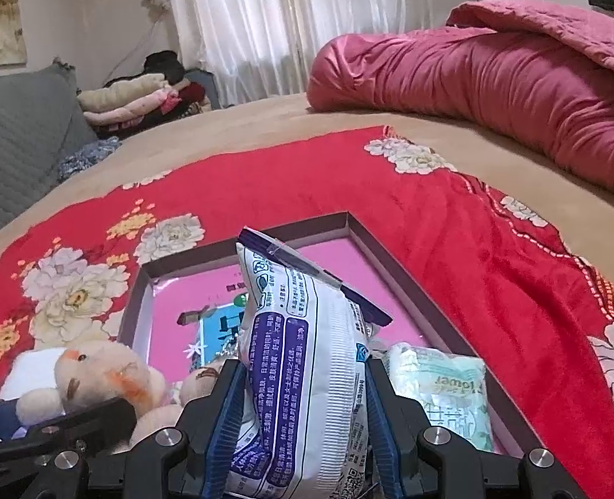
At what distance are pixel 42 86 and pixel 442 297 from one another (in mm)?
1863

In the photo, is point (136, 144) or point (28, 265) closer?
point (28, 265)

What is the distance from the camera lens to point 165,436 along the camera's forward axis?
7.2 centimetres

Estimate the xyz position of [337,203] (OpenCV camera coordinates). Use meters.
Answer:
(0.040, -0.062, 0.470)

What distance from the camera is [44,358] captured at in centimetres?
17.7

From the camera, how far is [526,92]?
513 mm

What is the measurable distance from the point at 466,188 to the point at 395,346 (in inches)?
13.80

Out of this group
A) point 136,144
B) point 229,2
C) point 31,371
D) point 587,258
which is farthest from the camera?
point 229,2

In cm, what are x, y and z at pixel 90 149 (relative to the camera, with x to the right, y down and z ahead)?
(-98.6, -47.7, 135.3)

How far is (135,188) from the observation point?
67.4 centimetres

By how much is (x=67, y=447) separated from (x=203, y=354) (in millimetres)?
171

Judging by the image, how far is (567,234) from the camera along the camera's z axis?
32.2 centimetres

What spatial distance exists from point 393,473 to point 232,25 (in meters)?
2.972

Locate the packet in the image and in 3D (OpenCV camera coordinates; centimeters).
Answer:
[306,383], at (0.0, 4.2, 10.6)

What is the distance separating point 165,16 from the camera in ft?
7.251

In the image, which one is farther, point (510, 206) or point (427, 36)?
point (427, 36)

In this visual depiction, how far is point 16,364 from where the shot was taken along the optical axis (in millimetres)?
172

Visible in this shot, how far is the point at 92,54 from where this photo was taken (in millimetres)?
2139
